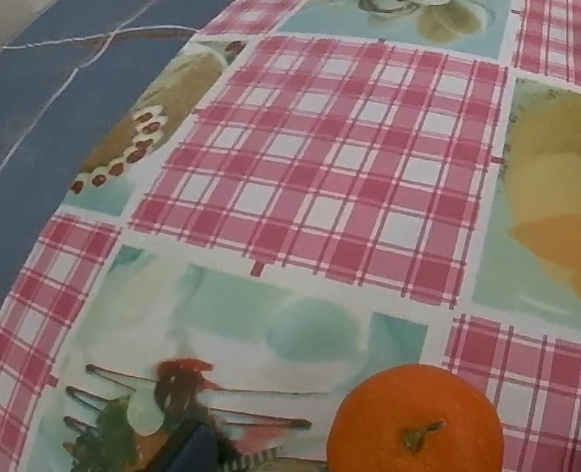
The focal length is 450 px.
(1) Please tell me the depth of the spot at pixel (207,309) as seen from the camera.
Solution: Looks like 135 mm.
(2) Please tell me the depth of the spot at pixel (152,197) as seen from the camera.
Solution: Looks like 168 mm.
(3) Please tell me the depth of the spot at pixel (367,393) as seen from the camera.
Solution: Looks like 86 mm.
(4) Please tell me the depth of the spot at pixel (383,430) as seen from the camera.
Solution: Looks like 78 mm.
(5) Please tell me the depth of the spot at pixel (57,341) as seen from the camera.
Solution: Looks like 142 mm.
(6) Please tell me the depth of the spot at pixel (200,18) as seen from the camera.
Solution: Looks like 249 mm.
